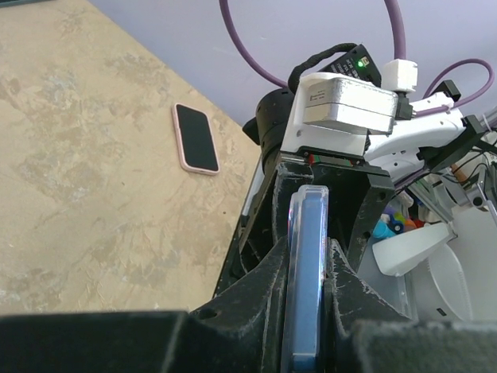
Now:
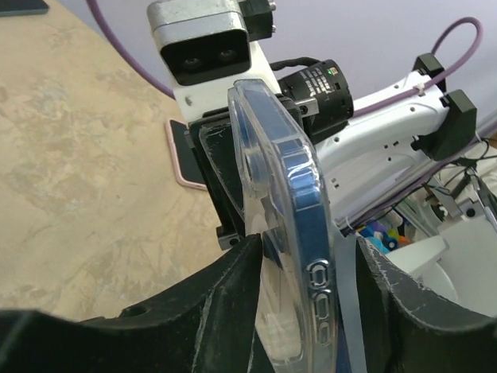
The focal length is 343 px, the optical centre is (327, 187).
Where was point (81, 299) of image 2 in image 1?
[86, 281]
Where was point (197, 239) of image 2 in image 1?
[198, 223]
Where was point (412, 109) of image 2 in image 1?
moved
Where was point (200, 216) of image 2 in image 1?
[203, 201]
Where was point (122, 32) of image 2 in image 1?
[131, 14]
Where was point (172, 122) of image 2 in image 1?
[180, 107]
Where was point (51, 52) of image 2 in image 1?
[61, 40]
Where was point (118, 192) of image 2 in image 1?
[123, 179]
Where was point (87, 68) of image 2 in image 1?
[96, 54]
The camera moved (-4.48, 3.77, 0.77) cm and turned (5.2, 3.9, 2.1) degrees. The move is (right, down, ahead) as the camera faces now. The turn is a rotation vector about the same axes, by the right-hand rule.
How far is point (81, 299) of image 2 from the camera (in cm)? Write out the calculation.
Match in image 1: (86, 281)
Lens distortion: small
Corrected for the turn = (86, 281) rotated by (-5.2, -3.9, -2.1) degrees = (45, 332)
Parallax in x = 45 - 81 = -36 px
Pixels from centre = 45 - 327 = -282 px
Depth = (focal length * move right - pixels from centre * move ahead) / parallax = (343 * (-4.48) - (-282) * 0.77) / (-36) = (-1536.64 - (-217.14)) / (-36) = -1319.5 / (-36) = 36.7 cm
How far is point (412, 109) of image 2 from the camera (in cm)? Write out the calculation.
Match in image 1: it moved, so can't triangulate
Estimated depth ≈ 37.6 cm
